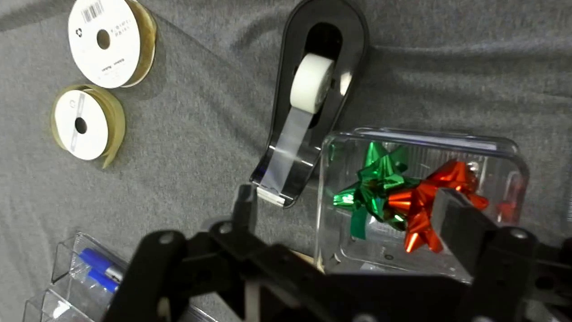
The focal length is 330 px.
Input: What's farther from the viewpoint: the spot at pixel (186,30) or the spot at pixel (161,202)?
Output: The spot at pixel (161,202) is farther.
Input: What's farther from the viewpoint: the spot at pixel (77,76) or the spot at pixel (288,210)?
Output: The spot at pixel (77,76) is farther.
Input: Depth estimate for the spot at pixel (156,205), please. In cm, please.
Output: The spot at pixel (156,205) sits about 41 cm away.
Input: Using depth, how far is the spot at pixel (186,30) from the spot at pixel (120,129) in cm?
Output: roughly 15 cm
